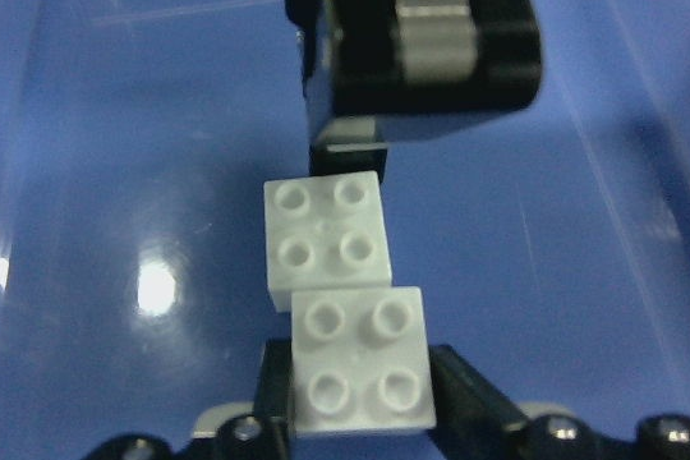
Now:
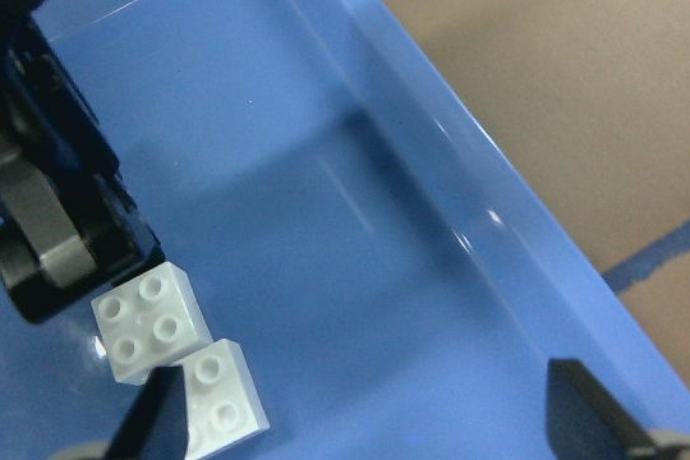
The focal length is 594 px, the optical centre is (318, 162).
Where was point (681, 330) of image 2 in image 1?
out of view
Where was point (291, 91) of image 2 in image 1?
[576, 67]
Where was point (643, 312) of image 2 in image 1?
out of view
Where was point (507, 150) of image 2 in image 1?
out of view
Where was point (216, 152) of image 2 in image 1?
hidden
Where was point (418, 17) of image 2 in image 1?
out of view
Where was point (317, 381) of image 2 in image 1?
hidden
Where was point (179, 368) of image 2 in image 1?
on the gripper
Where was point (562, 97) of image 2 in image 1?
out of view
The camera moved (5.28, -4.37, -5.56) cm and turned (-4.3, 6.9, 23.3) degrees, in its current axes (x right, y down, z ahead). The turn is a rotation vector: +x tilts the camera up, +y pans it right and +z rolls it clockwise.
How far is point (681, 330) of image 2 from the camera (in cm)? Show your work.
In image 1: out of view, so can't triangulate
Depth ≈ 20.7 cm
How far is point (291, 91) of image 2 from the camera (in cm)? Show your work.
In image 1: (576, 67)
Lens distortion: small
Without the rotation = (576, 67) rotated by (4.3, -6.9, -23.3) degrees = (436, -53)
Parallax in x = 436 - 291 = 145 px
Pixels from centre = 436 - 318 = 118 px
Depth = (focal length · move right - pixels from centre · move ahead) / parallax = (594 · 5.28 - 118 · (-5.56)) / 145 = (3136.32 - (-656.08)) / 145 = 3792.4 / 145 = 26.2 cm
